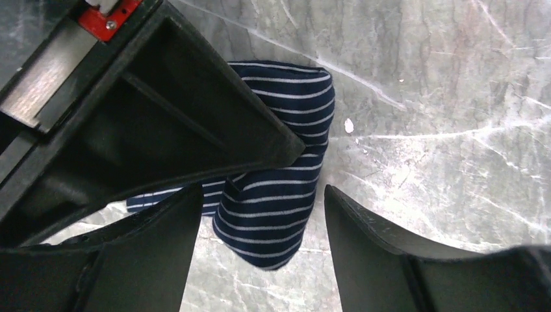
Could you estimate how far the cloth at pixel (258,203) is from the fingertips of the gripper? I estimate 0.015 m.
